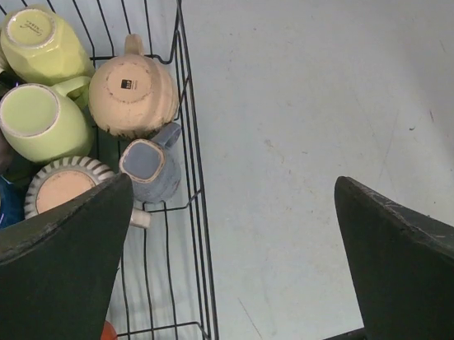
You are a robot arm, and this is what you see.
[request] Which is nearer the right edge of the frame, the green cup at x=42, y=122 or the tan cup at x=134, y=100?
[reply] the tan cup
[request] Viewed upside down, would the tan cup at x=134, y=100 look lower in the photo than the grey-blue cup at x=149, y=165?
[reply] yes
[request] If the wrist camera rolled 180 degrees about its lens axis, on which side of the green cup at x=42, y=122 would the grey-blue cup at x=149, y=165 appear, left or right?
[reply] left
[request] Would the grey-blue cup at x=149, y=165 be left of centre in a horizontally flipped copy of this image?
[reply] no
